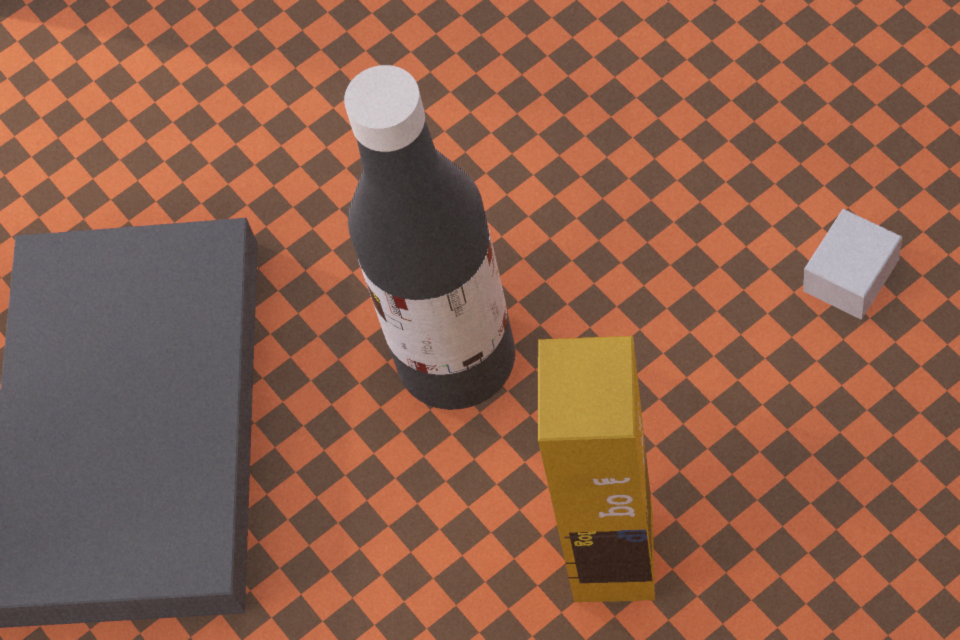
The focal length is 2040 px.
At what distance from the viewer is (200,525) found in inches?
37.68

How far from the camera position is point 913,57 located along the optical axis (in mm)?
1063

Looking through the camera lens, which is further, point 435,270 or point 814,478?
point 814,478

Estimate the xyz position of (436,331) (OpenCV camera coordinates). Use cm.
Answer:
(-2.0, 0.5, 92.6)

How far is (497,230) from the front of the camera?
3.427 feet

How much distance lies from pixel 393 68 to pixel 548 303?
235mm

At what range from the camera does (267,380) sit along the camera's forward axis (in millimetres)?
1020

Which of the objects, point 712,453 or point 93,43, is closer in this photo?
point 712,453

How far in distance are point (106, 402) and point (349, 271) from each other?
0.141m

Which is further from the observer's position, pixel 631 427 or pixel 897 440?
pixel 897 440

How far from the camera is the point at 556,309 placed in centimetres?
102.0

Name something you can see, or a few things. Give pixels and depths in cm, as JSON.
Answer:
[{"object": "block", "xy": [852, 264], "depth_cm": 98.5}, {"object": "bottle", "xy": [425, 250], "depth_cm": 87.0}]

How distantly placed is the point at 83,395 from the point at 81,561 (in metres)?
0.087

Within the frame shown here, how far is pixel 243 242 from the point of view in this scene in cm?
102.6

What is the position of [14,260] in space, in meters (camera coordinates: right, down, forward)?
(-0.236, -0.030, 1.037)

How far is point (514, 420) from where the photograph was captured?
0.994m

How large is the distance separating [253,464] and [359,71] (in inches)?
9.15

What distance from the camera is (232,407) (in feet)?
3.227
